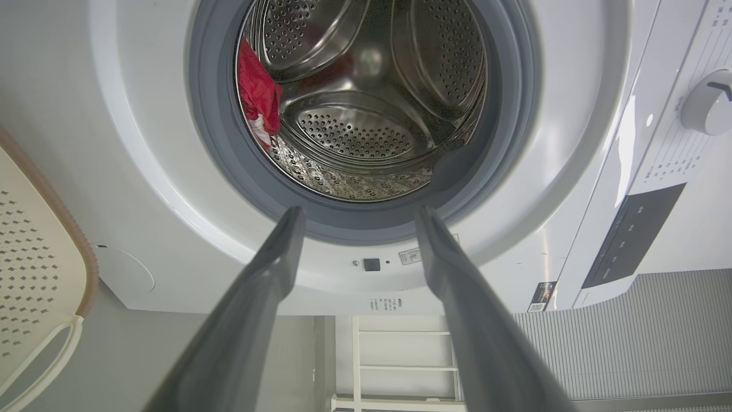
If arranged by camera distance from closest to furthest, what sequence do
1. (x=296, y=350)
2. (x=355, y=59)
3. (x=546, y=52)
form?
(x=546, y=52) < (x=355, y=59) < (x=296, y=350)

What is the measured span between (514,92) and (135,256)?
0.53m

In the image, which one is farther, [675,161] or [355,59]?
[355,59]

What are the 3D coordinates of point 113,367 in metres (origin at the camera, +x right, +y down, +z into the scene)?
(-0.451, 0.305, 0.482)

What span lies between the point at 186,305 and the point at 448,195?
0.45 metres

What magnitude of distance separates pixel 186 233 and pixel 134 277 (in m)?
0.16

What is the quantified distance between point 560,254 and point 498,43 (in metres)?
0.27

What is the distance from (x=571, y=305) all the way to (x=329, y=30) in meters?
0.65

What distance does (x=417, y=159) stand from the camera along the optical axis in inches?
28.23

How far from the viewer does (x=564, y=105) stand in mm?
267

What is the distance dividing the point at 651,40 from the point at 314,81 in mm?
564

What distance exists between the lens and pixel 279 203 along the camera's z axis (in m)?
0.36

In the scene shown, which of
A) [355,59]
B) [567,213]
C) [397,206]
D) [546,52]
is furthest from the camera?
[355,59]

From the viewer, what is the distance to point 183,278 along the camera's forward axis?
420mm

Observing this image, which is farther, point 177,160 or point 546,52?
point 177,160

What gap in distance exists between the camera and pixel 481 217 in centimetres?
34.4

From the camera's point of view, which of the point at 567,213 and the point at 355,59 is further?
the point at 355,59

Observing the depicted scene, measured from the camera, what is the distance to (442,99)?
0.63m

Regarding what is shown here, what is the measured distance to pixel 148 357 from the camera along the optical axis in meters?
0.56

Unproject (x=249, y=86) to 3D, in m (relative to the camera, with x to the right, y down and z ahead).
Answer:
(-0.154, -0.149, 0.374)

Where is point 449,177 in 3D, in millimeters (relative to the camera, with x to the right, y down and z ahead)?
(109, -26, 364)

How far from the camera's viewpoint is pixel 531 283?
1.234 feet

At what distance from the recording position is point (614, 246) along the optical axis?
345mm
